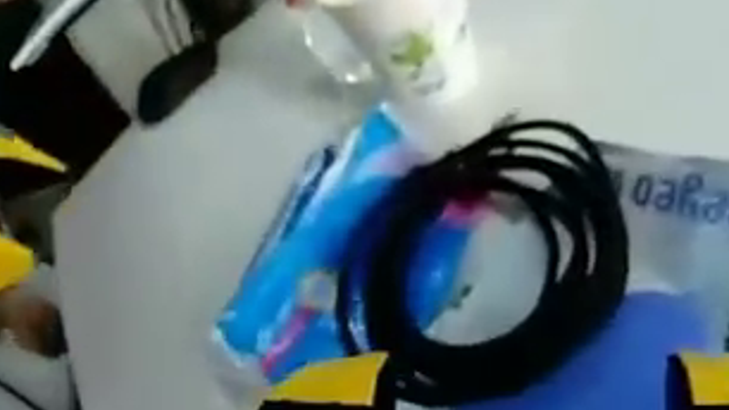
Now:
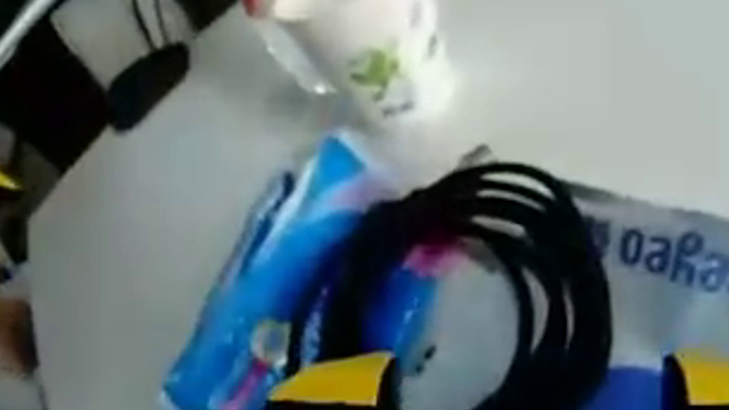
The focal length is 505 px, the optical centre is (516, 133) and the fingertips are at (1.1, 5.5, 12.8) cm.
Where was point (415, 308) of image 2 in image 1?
[450, 255]
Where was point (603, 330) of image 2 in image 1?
[621, 262]
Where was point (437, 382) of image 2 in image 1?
[474, 311]
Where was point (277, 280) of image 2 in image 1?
[322, 236]
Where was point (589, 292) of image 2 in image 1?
[609, 232]
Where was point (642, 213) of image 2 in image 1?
[650, 161]
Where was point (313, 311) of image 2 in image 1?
[357, 262]
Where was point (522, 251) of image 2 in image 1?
[549, 201]
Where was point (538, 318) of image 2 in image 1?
[563, 256]
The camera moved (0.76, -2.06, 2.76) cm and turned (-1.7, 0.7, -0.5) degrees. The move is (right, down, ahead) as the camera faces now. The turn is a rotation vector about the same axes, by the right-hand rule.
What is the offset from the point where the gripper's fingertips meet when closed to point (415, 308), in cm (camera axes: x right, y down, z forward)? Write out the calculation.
In image 1: (450, 255)
Lens distortion: too large to triangulate
Depth: about 16.8 cm
Right of the camera: about -3.5 cm
Down from the camera: about 6.2 cm
From the fingertips = (right, down, depth) - fingertips = (-3.5, 6.2, 16.8) - (1.1, 5.5, 12.8) = (-4.6, 0.7, 4.0) cm
Would the fingertips close on that exact spot? no
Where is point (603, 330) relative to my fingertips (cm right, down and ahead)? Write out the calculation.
In image 1: (621, 262)
Lens distortion: too large to triangulate
Depth: about 13.3 cm
Right of the camera: about 2.5 cm
Down from the camera: about 5.5 cm
From the fingertips = (right, down, depth) - fingertips = (2.5, 5.5, 13.3) - (1.1, 5.5, 12.8) = (1.4, 0.0, 0.5) cm
Would the fingertips close on that exact spot? maybe
